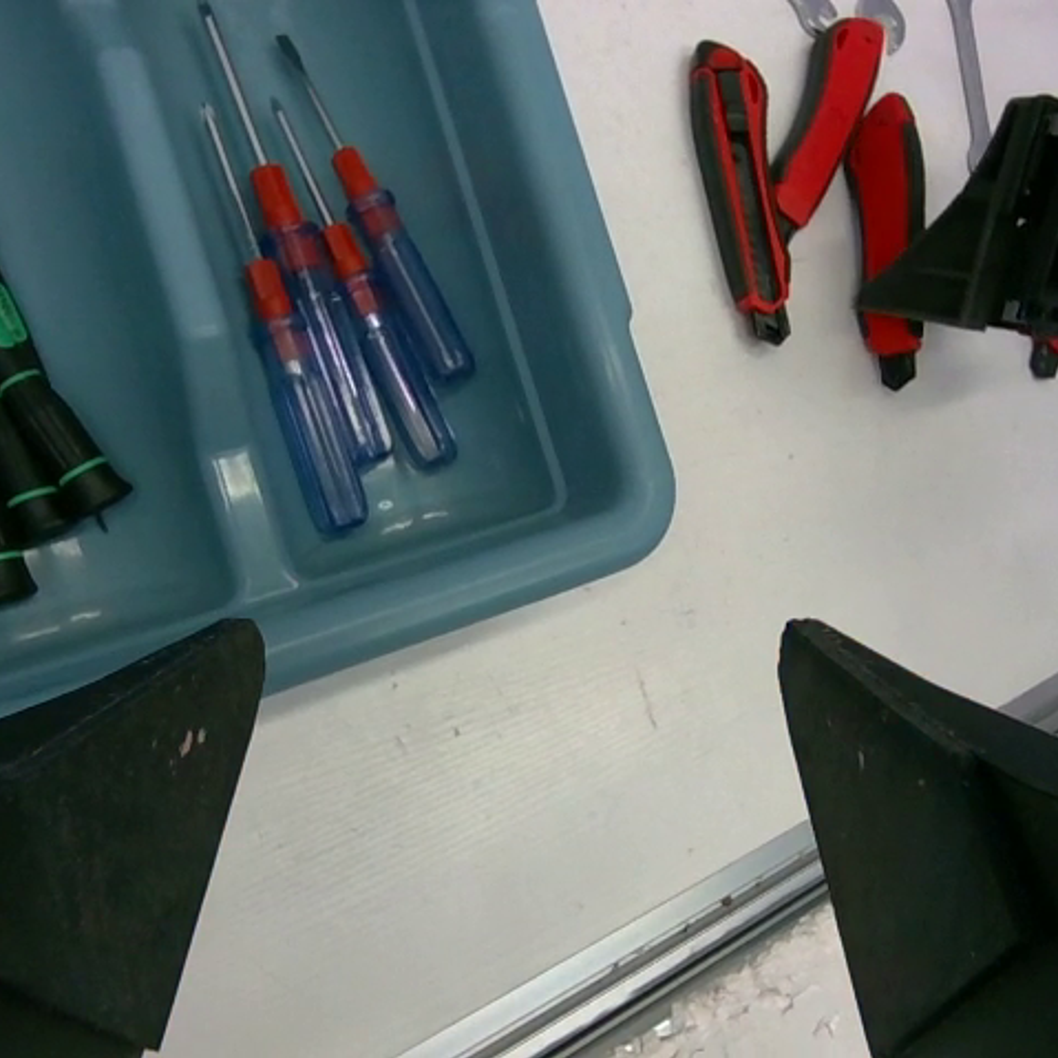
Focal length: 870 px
To spot the teal-blue plastic tray at pixel x=67, y=100 near the end of an edge-to-edge sweep of the photo, should the sweep begin at the left or right edge?
Right
Which side of the teal-blue plastic tray at pixel x=67, y=100 do I nudge, right or left, so it ends up farther from the middle of the image?
Right
